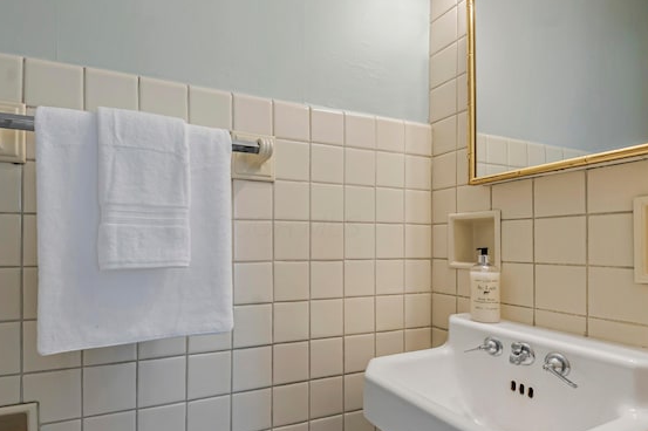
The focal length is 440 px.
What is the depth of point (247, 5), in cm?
104.4
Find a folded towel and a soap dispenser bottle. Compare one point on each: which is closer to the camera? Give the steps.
Folded towel: at (124, 291), depth ~ 81.8 cm
Soap dispenser bottle: at (484, 289), depth ~ 100.2 cm
Comparison: 81.8 < 100.2
Closer to the camera: folded towel
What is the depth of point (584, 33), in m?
0.91
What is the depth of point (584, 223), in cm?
88.5
